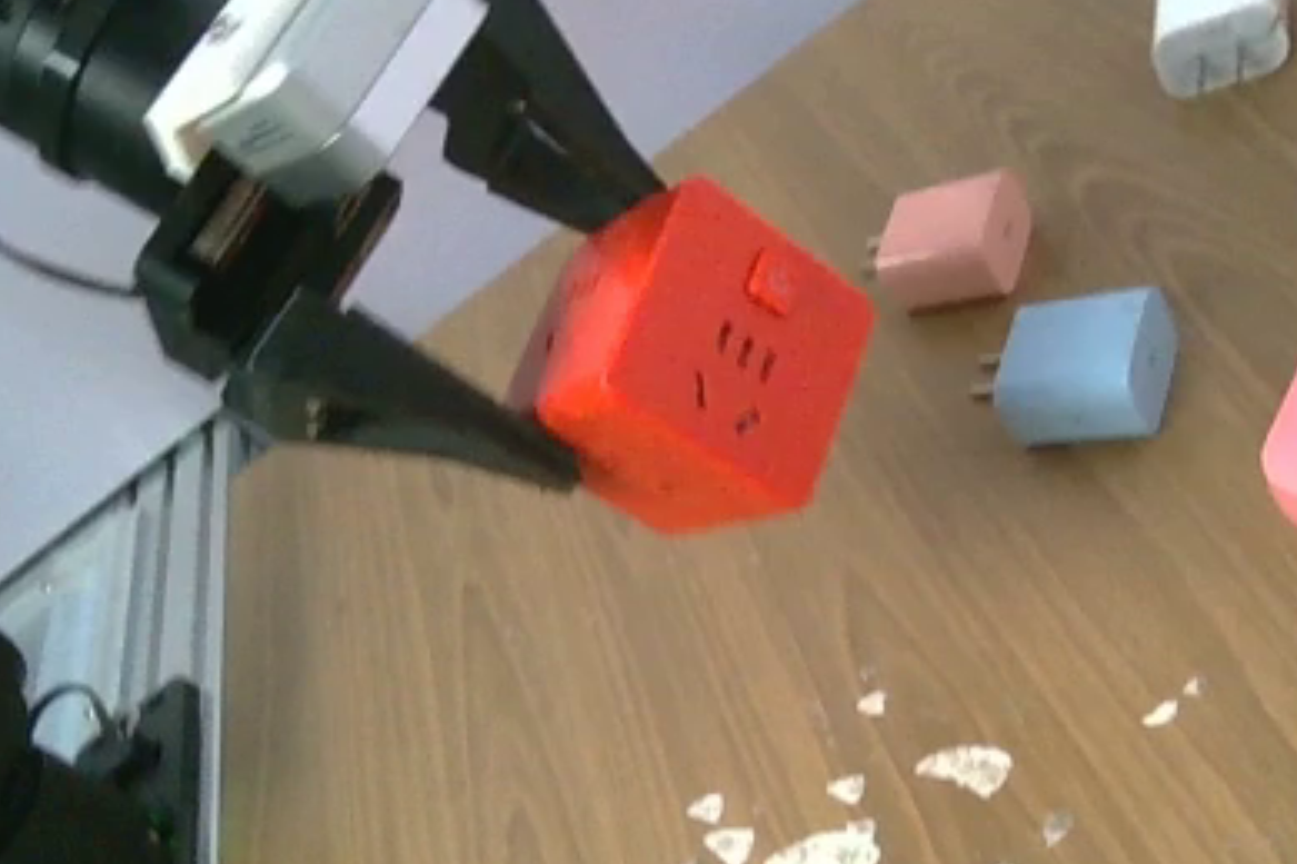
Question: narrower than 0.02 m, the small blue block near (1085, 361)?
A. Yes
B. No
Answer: B.

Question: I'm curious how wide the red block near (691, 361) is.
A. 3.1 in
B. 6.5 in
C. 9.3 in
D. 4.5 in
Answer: A.

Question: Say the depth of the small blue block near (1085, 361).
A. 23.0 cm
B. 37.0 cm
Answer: B.

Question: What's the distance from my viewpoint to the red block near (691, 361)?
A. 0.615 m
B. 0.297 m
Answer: B.

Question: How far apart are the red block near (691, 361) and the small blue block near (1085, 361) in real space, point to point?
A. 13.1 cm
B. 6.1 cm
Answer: A.

